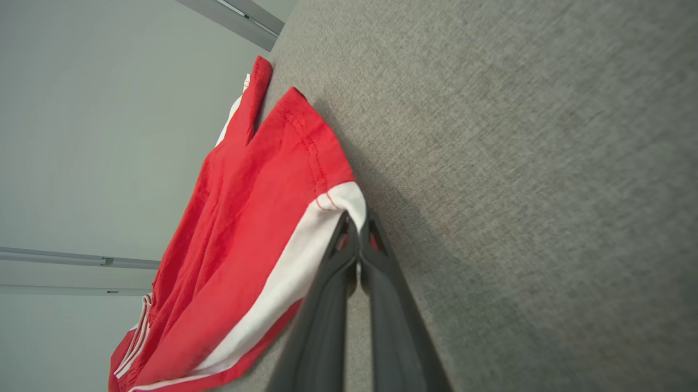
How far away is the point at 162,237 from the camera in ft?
2.95

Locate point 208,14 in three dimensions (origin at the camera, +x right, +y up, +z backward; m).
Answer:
(-0.271, 0.348, -0.505)

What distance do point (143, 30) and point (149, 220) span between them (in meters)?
0.57

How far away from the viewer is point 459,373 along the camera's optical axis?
0.09 metres

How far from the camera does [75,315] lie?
2.576ft

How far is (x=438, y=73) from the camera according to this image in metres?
0.11

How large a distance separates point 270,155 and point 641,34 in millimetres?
181

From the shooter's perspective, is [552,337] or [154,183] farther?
[154,183]

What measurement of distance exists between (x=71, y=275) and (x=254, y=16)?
1.01 m

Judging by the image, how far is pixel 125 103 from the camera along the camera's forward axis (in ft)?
1.89

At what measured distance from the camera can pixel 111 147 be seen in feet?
2.08

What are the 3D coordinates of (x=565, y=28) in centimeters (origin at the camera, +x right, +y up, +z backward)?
(6.9, 5.3, -8.2)

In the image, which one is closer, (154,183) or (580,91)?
(580,91)

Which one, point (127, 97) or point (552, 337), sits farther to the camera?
point (127, 97)

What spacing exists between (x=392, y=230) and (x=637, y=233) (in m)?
0.07

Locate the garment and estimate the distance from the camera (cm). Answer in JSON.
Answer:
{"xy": [257, 217], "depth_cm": 18.7}

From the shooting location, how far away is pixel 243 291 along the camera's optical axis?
0.559ft

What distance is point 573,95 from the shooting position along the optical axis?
78 mm
